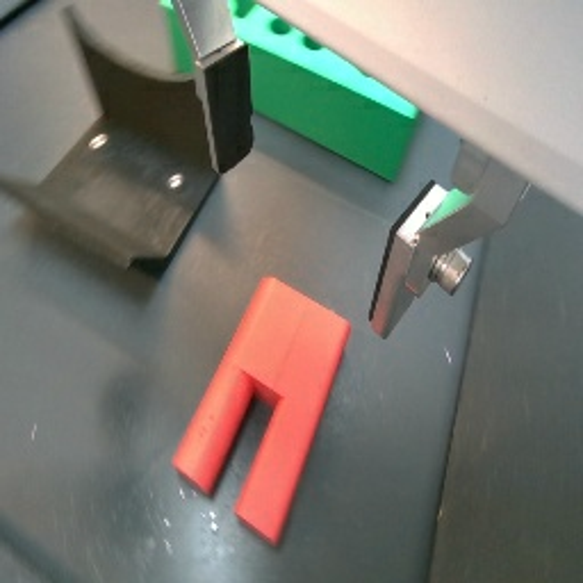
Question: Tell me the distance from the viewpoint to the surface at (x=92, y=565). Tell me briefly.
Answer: The distance between the lens and the surface at (x=92, y=565) is 18.0cm.

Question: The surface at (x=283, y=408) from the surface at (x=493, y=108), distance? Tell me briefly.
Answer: The Euclidean distance from the surface at (x=283, y=408) to the surface at (x=493, y=108) measures 15.5cm.

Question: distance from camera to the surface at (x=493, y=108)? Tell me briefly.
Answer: From the lens, the surface at (x=493, y=108) is about 6.0cm away.

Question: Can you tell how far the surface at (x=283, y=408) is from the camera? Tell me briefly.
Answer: The surface at (x=283, y=408) has a depth from the camera of 19.2cm.

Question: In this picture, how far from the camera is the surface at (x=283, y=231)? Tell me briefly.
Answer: The surface at (x=283, y=231) appears at a camera distance of 27.2cm.

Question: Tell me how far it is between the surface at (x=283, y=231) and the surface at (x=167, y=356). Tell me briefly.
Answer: Between the surface at (x=283, y=231) and the surface at (x=167, y=356), the distance is 10.9cm.

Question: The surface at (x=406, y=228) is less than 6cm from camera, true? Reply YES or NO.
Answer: NO

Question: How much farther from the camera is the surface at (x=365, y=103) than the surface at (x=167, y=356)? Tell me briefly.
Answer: The surface at (x=365, y=103) is farther from the camera than the surface at (x=167, y=356) by 4.0cm.

